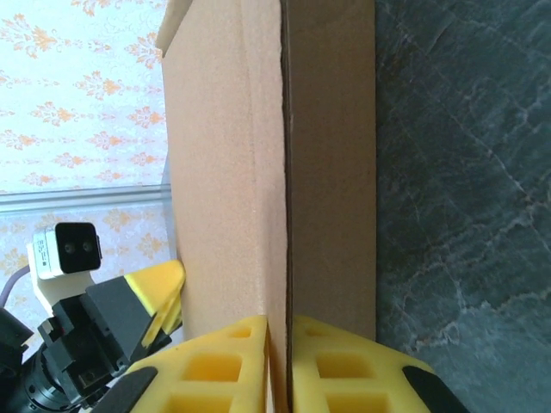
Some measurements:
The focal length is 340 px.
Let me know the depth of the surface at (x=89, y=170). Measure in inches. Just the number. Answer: 25.4
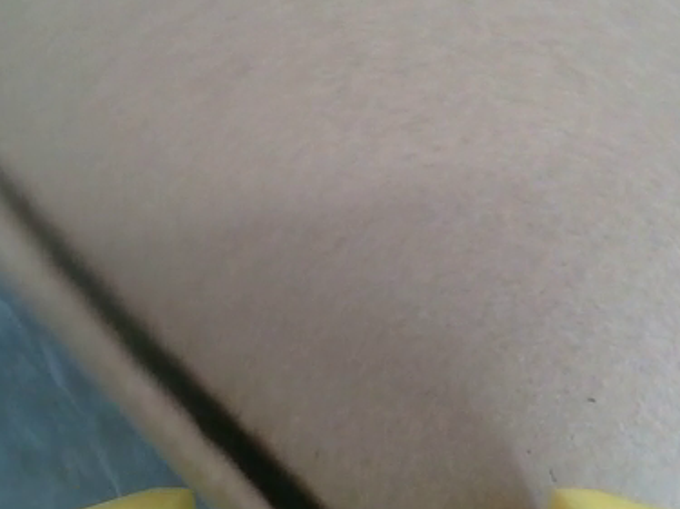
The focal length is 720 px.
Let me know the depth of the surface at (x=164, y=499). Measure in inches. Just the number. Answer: 3.4
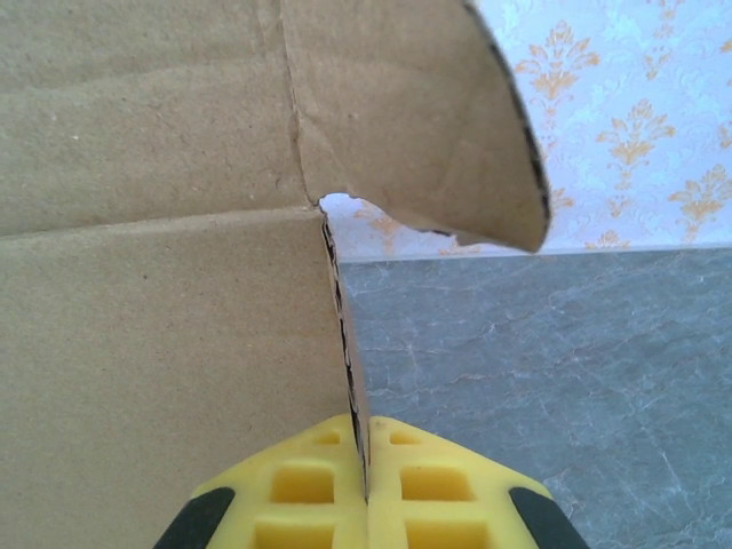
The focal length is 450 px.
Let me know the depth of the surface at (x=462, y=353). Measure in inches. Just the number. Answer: 13.4
